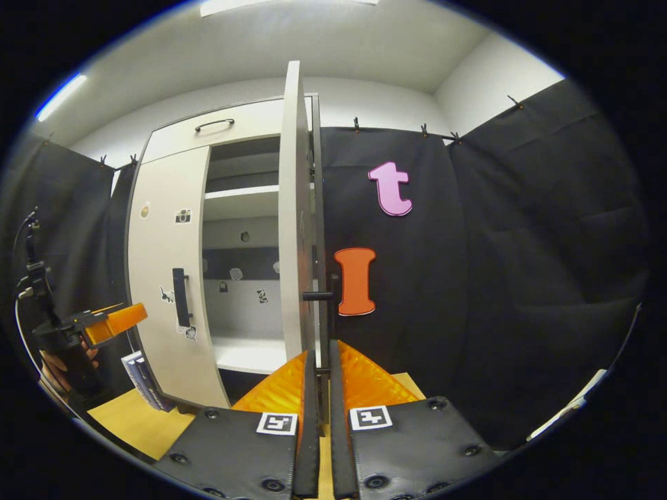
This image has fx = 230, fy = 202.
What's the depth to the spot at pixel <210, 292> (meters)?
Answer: 0.576 m.
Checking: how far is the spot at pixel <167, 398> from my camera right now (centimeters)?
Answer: 27.1 cm.
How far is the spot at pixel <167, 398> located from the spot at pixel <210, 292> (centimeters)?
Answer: 38.0 cm.
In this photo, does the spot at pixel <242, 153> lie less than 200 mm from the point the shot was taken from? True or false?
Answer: False.
